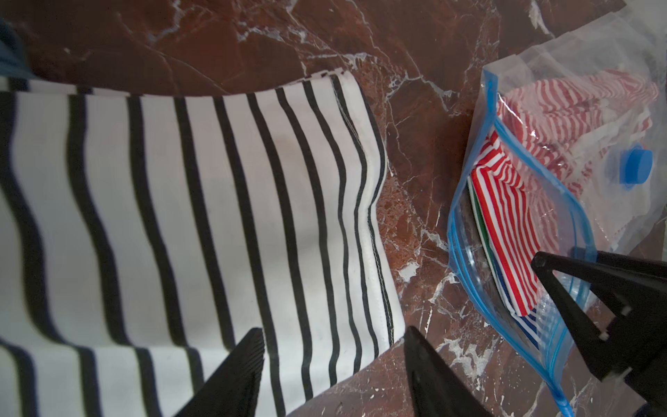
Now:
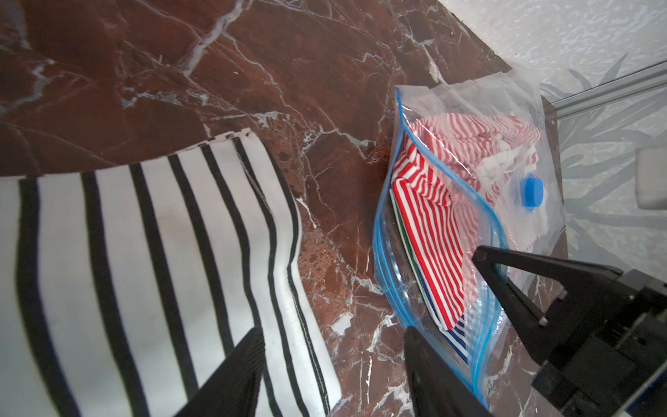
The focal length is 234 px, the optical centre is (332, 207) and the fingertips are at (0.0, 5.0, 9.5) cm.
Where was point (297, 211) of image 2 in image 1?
[384, 154]
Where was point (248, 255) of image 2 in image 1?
[344, 186]
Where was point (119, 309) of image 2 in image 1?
[252, 210]
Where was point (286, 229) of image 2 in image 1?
[375, 168]
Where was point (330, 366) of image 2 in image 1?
[398, 305]
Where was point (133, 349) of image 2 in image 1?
[260, 245]
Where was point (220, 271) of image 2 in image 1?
[324, 195]
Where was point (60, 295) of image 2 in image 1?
[212, 192]
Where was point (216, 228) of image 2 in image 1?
[320, 156]
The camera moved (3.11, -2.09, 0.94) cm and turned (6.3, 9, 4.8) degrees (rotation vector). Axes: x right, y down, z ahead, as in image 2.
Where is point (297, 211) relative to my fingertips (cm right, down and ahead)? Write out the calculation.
Same point in image 1: (384, 154)
Lens distortion: small
Without the rotation = (384, 154) rotated by (-6.3, -9, -4.8) degrees = (342, 179)
Disparity in x = 342 − 297 = 45 px
Pixels from centre = 342 − 332 = 10 px
Depth = (focal length × move right − pixels from centre × move ahead) ÷ disparity = (234 × 3.11 − 10 × 0.94) ÷ 45 = (727.74 − 9.4) ÷ 45 = 718.34 ÷ 45 = 16.0 cm
Right of the camera = (x − centre x) × depth ÷ focal length = (297 − 332) × 16.0 ÷ 234 = -2.4 cm
Down from the camera = (y − centre y) × depth ÷ focal length = (211 − 207) × 16.0 ÷ 234 = 0.3 cm
Offset = (right, down, depth) − fingertips = (-2.4, 0.3, 16.0) − (0.0, 5.0, 9.5) = (-2.4, -4.7, 6.5) cm
Is that point where the fingertips would close? no
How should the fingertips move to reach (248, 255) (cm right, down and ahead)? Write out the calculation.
Same point in image 1: (344, 186)
Lens distortion: small
Without the rotation = (344, 186) rotated by (-6.3, -9, -4.8) degrees = (306, 212)
Disparity in x = 306 − 248 = 58 px
Pixels from centre = 306 − 332 = -26 px
Depth = (focal length × move right − pixels from centre × move ahead) ÷ disparity = (234 × 3.11 − (-26) × 0.94) ÷ 58 = (727.74 − (-24.44)) ÷ 58 = 752.18 ÷ 58 = 13.0 cm
Right of the camera ≈ -4.6 cm
Down from the camera ≈ 2.5 cm
Offset = (right, down, depth) − fingertips = (-4.6, 2.5, 13.0) − (0.0, 5.0, 9.5) = (-4.6, -2.5, 3.5) cm
Is that point where the fingertips would close? no
